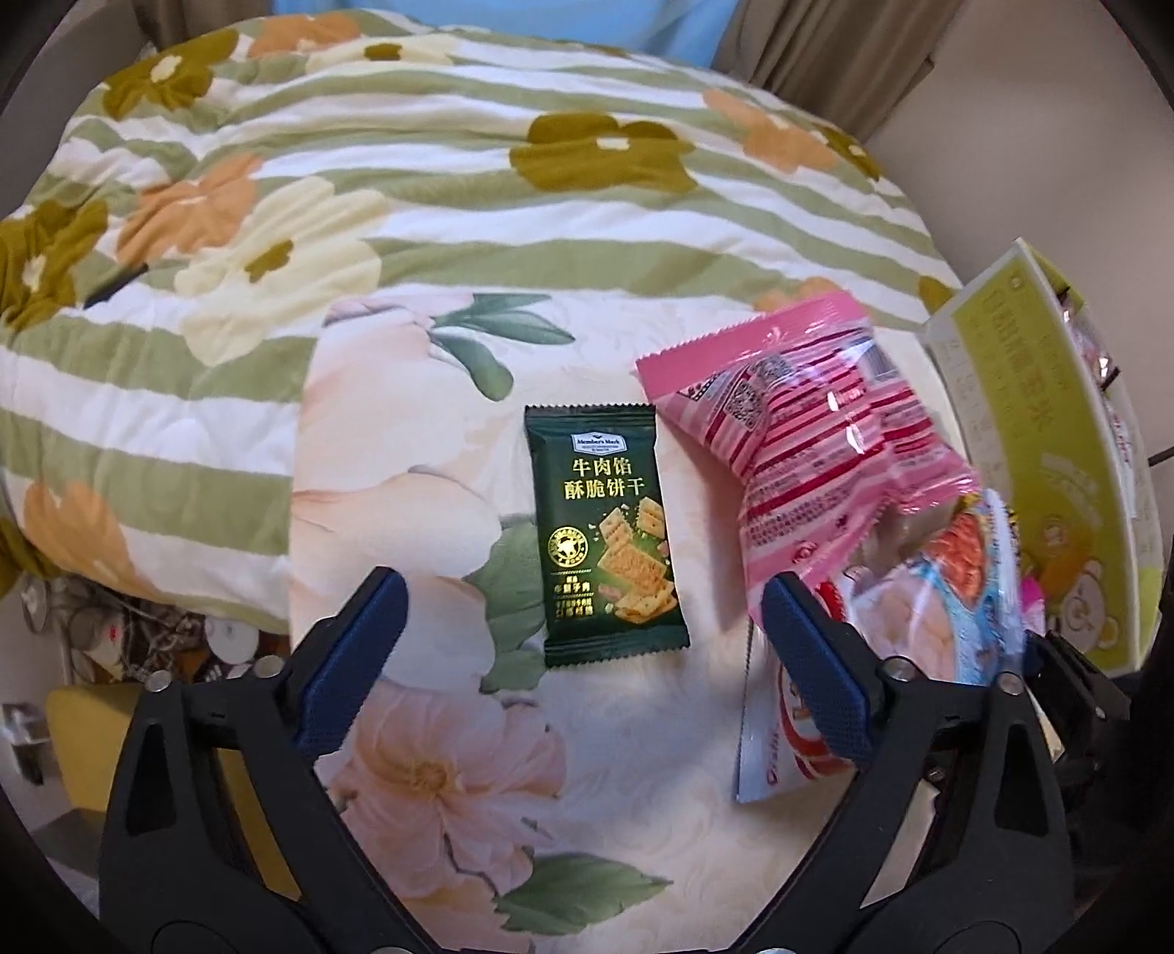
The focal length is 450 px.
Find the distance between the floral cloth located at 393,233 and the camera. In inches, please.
~16.3 in
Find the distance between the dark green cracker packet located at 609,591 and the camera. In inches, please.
~6.0 in
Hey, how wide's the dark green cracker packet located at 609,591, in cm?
~4.7 cm
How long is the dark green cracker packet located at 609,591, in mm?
~97 mm
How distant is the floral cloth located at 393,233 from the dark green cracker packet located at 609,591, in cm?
~44.1 cm
